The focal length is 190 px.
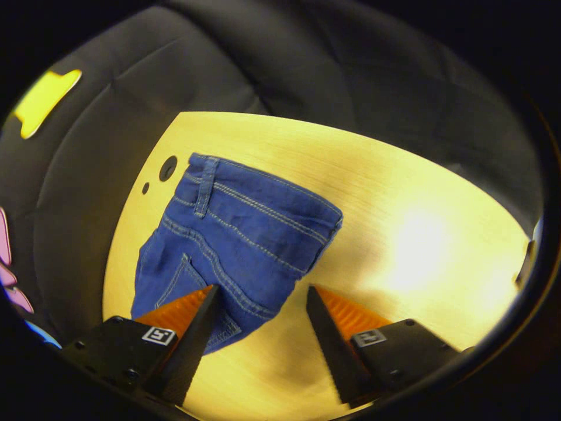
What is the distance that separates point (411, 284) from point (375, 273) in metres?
0.033

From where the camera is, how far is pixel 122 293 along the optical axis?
0.248m

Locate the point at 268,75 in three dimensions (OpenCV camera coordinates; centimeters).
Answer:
(-1.7, -40.6, 37.2)

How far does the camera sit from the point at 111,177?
0.920ft

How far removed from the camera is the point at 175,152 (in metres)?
0.289

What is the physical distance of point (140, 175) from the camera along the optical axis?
0.339 meters

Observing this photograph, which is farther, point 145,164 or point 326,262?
point 145,164

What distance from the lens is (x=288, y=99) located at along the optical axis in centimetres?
45.1

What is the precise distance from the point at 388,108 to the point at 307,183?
40.6 centimetres

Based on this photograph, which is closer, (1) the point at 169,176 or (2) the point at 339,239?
(2) the point at 339,239

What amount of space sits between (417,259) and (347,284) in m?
0.059

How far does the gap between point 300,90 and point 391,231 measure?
1.547ft

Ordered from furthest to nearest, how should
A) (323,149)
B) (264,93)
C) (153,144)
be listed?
(264,93) → (153,144) → (323,149)

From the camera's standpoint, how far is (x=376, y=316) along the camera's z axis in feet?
0.277

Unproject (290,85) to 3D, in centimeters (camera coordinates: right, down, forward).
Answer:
(3.7, -37.5, 39.4)

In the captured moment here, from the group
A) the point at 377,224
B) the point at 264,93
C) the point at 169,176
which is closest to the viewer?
the point at 377,224

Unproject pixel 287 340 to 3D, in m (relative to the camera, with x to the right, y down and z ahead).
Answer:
(0.010, 0.129, 0.129)

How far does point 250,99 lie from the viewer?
46.8cm

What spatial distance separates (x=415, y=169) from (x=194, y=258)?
22.8 cm

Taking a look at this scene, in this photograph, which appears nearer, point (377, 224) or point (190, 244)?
point (377, 224)

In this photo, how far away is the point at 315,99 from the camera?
1.381ft

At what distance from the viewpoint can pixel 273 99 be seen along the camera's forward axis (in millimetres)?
469

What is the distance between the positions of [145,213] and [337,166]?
0.321 metres
